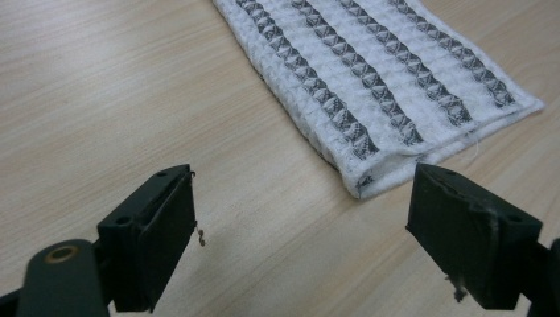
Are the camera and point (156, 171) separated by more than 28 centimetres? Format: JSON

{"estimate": false}

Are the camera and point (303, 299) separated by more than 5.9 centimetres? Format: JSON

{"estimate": true}

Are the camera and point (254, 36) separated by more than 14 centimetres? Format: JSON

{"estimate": true}

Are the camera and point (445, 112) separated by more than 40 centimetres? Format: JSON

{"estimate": false}

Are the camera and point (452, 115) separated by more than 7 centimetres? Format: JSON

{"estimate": true}

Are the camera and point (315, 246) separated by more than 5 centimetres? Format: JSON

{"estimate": true}

